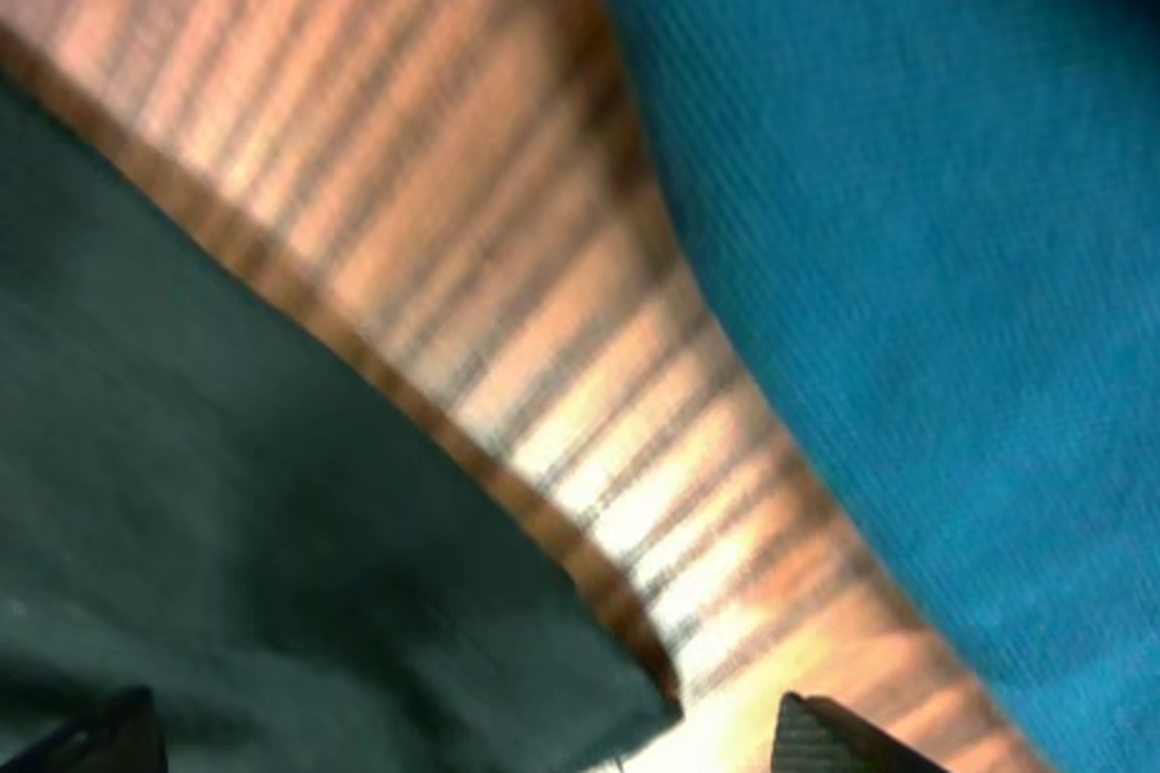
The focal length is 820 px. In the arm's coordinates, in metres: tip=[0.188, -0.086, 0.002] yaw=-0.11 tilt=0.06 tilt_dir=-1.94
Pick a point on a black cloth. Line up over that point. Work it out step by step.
Black cloth: at (61, 488)
Going straight down, the gripper lands at: (488, 648)
Error right in the picture ≈ -0.053 m
Error up in the picture ≈ 0.022 m
Picture right, in the arm's axes = (cos(yaw), sin(yaw)) = (cos(-0.11), sin(-0.11)) = (0.994, -0.110)
Picture up, in the arm's axes = (-sin(yaw), cos(yaw)) = (0.110, 0.994)
Move = error right × picture right + error up × picture up = -0.053 × (0.994, -0.110) + 0.022 × (0.110, 0.994) = (-0.050, 0.028) m
Goal = tip + move = (0.188, -0.086) + (-0.050, 0.028) = (0.138, -0.058) m
Distance to move = √((-0.050)² + 0.028²) = 0.057 m
Lined up before moving (within 0.02 m)? 0.057 ≥ 0.02, so no
